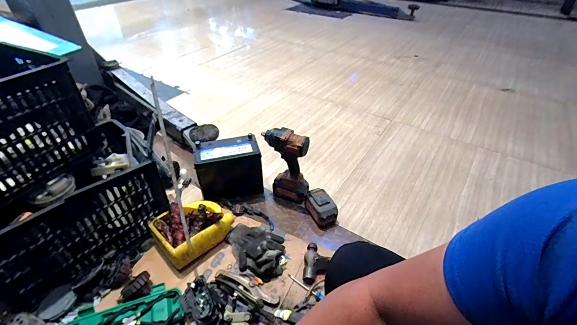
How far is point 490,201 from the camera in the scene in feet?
3.785

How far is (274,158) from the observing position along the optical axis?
1242 mm

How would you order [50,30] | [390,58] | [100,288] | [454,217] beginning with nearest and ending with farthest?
[100,288]
[454,217]
[50,30]
[390,58]

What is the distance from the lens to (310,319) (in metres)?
0.430

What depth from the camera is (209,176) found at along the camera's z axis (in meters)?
1.018

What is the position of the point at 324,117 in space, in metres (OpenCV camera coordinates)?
(0.203, -0.250, 1.607)

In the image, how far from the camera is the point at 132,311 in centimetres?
76.6

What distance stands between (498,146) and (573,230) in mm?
1530

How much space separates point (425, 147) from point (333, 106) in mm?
553

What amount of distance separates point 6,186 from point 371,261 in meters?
0.890

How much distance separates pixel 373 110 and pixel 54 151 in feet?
4.778

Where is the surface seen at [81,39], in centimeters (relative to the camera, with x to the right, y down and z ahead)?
(-110.1, -65.3, 153.8)

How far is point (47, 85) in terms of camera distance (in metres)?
0.732

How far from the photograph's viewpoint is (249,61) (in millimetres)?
2309

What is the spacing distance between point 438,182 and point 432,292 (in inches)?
40.65

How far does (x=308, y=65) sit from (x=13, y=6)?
67.14 inches

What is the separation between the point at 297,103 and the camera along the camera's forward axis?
1721 millimetres

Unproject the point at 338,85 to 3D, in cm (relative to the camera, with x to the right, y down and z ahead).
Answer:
(34.9, -53.1, 199.5)

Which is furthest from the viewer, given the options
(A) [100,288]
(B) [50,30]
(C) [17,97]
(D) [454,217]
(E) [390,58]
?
(E) [390,58]

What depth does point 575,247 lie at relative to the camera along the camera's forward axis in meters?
0.190

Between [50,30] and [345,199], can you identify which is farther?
[50,30]

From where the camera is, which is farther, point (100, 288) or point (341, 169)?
point (341, 169)

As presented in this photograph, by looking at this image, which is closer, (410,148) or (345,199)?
(345,199)
